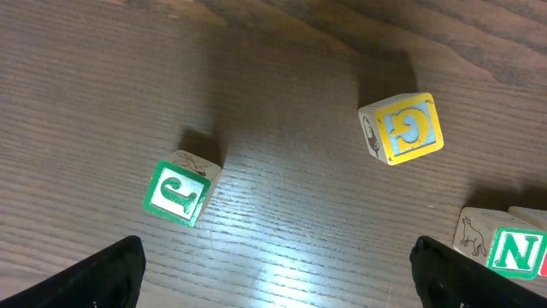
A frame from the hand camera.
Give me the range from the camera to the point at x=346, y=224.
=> 181 millimeters
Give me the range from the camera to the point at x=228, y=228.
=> 181 millimeters
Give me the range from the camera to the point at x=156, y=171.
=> 144 millimeters
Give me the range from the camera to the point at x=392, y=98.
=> 156 millimeters
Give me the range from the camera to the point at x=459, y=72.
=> 163 millimeters
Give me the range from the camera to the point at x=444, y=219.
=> 179 millimeters
